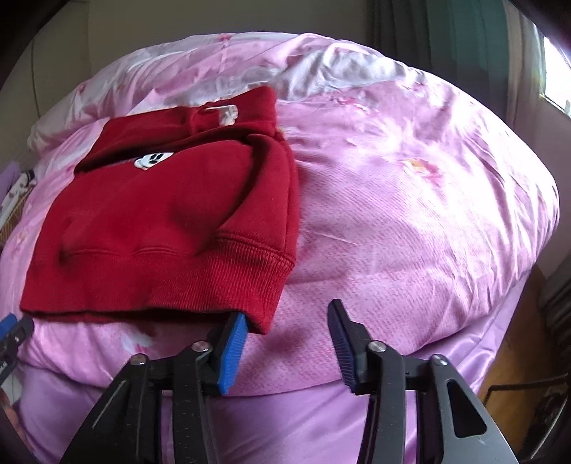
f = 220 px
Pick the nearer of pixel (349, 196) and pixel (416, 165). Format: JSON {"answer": "pixel (349, 196)"}
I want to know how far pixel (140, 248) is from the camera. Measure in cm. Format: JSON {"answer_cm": 14.7}
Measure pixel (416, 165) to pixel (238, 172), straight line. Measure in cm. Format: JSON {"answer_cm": 19.6}
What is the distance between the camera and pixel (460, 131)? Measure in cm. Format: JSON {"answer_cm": 28.4}
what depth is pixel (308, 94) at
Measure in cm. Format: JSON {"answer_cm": 36.2}
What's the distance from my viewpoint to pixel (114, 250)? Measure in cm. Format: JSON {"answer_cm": 13.5}
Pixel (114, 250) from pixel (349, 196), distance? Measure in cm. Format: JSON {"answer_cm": 19.4}
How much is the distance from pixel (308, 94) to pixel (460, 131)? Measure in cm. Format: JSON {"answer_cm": 31.5}
